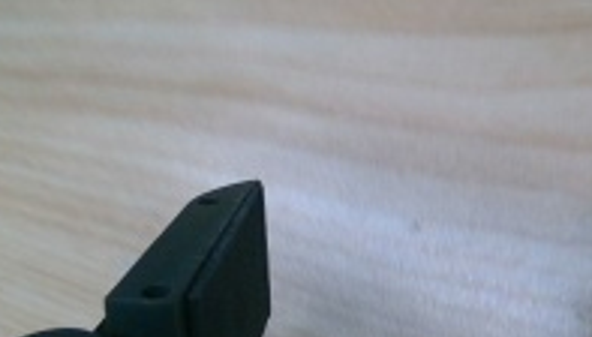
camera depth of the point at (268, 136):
14.0 centimetres
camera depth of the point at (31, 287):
13.1 centimetres
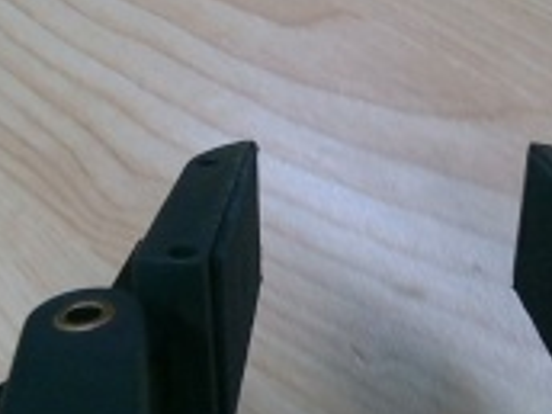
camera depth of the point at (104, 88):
16.9 centimetres
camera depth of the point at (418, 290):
13.6 centimetres
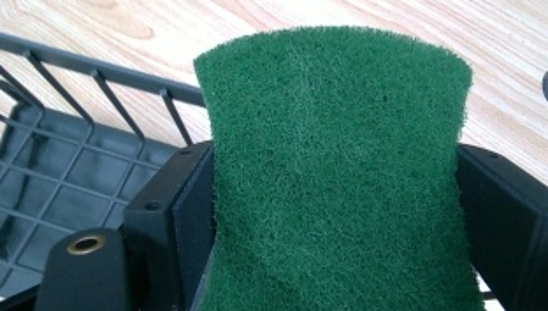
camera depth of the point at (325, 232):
8.2 centimetres
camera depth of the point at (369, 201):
8.3 centimetres
